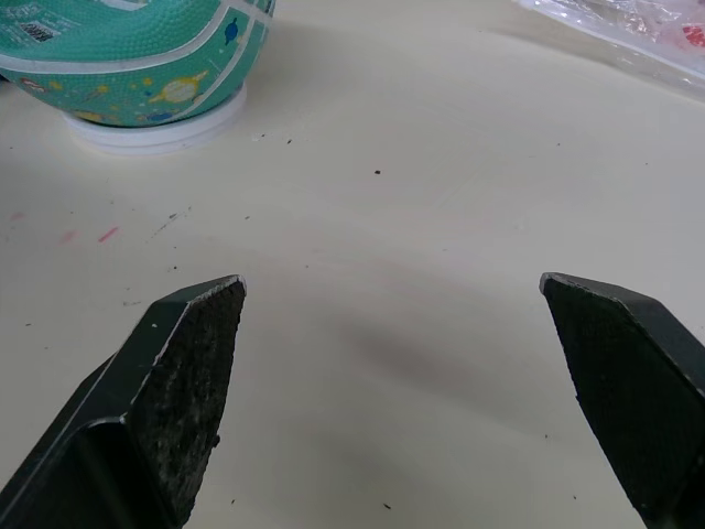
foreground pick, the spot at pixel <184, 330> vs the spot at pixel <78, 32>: spot at pixel <184, 330>
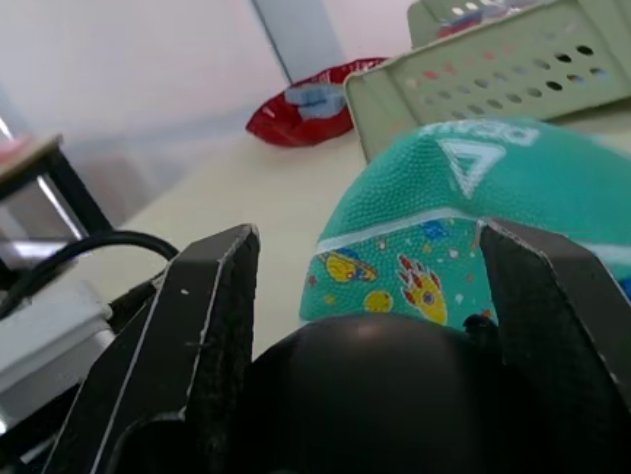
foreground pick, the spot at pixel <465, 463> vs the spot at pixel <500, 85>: spot at pixel <465, 463>
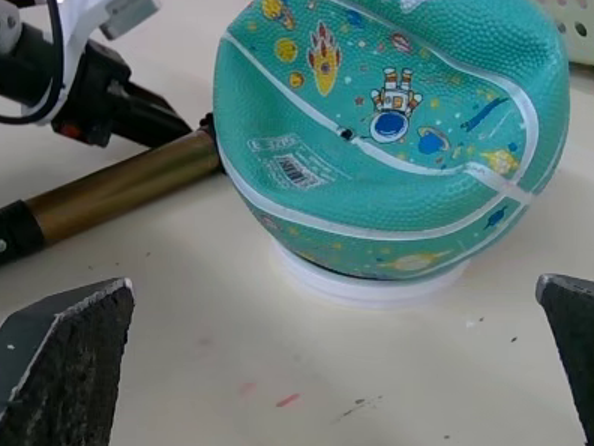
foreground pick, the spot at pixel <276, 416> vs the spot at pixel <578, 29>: spot at pixel <276, 416>
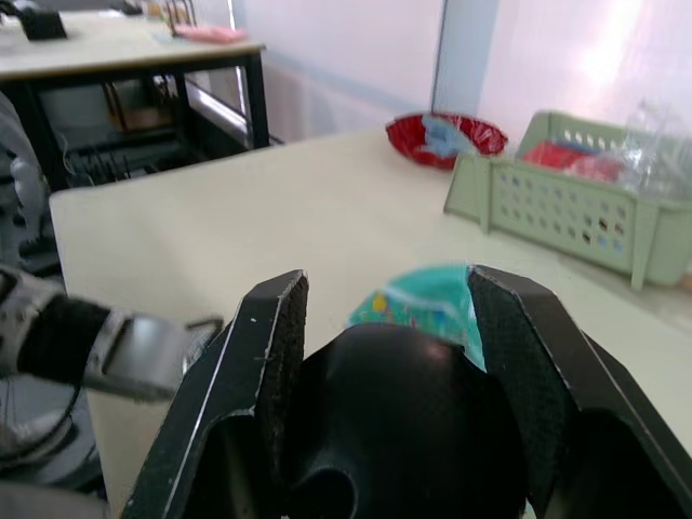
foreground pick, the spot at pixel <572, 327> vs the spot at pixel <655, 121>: spot at pixel <572, 327>
